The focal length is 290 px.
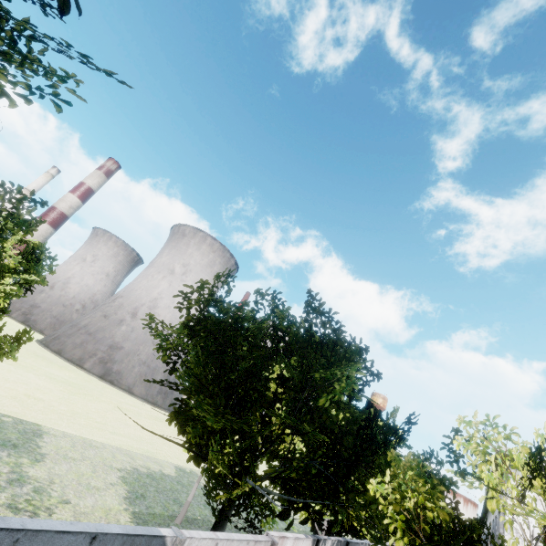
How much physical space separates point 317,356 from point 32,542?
6.92 m

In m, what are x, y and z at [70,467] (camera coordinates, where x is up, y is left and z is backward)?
(-9.64, 9.98, -14.52)

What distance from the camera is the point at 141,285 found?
250 feet

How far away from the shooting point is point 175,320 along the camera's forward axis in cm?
7456

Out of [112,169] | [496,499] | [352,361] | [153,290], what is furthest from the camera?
[153,290]

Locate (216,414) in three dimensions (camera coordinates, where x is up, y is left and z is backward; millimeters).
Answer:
(-4023, 1588, -8270)

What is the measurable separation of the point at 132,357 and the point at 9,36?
6827cm

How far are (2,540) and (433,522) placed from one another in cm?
802

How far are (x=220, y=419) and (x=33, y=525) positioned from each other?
17.9ft

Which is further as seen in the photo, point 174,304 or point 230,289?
point 174,304

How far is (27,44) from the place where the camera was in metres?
5.58

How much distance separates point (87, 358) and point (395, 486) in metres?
69.3

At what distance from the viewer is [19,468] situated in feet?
39.4

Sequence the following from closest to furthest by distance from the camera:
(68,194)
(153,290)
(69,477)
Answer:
(69,477) < (68,194) < (153,290)

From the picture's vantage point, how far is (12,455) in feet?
41.9

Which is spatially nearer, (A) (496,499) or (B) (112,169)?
(A) (496,499)

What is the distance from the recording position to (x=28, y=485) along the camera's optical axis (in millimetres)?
11237

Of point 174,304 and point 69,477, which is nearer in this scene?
point 69,477

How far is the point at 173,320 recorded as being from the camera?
243 ft

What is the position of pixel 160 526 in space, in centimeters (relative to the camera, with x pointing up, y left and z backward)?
(-1170, 520, -1353)

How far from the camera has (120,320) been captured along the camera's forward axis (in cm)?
6828

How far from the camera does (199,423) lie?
864 cm

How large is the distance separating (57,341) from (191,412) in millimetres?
70216
